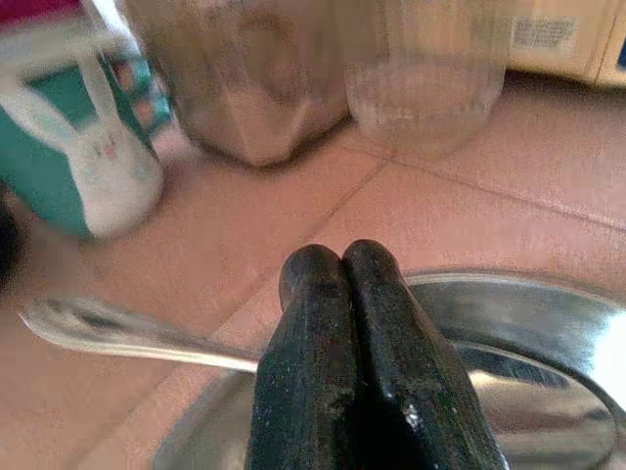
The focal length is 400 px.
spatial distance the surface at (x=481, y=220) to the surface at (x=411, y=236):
35 millimeters.
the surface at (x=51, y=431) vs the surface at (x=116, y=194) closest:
The surface at (x=51, y=431).
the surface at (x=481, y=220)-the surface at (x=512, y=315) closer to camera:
The surface at (x=512, y=315).
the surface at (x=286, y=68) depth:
212 millimeters.
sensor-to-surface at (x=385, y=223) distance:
203 millimeters.
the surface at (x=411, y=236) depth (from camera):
193 millimeters.
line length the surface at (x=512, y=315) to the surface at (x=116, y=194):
208 millimeters.
